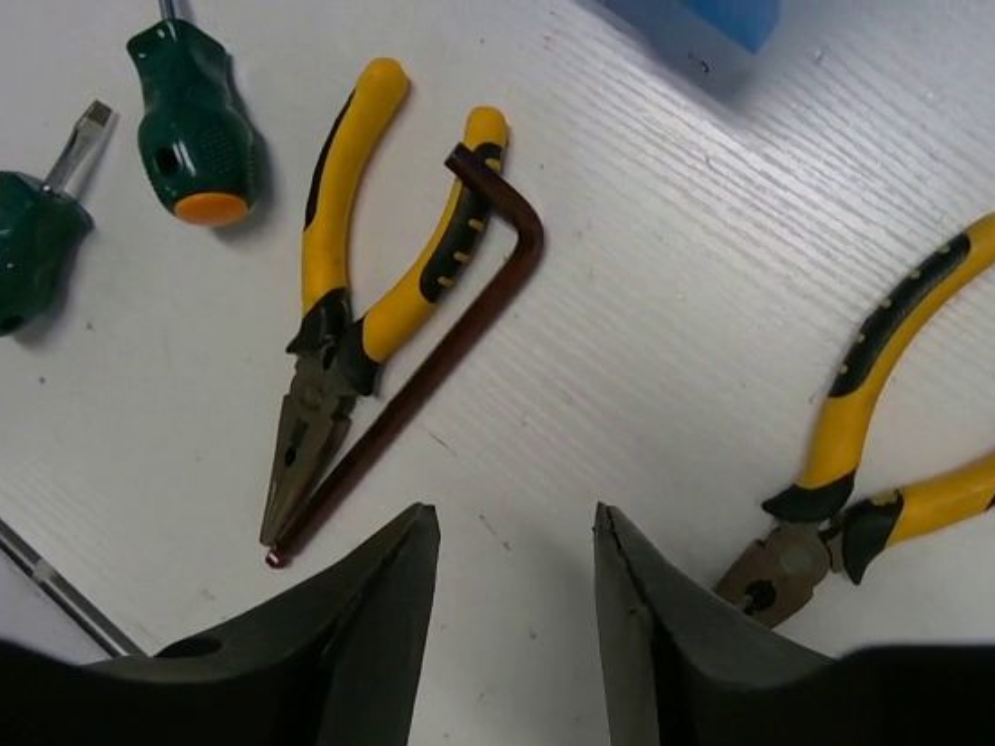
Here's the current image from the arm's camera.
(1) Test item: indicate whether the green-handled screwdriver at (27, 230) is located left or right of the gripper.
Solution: Left.
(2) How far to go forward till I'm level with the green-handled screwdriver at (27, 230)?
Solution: 0.130 metres.
